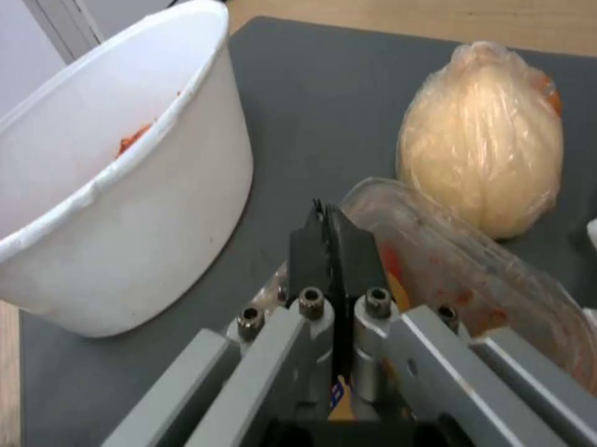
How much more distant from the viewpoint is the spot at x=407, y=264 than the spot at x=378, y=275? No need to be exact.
About 0.06m.
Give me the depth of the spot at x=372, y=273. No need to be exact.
The spot at x=372, y=273 sits about 0.10m away.
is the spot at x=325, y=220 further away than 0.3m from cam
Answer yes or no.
No.
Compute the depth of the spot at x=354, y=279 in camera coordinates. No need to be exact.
That's 0.10m.
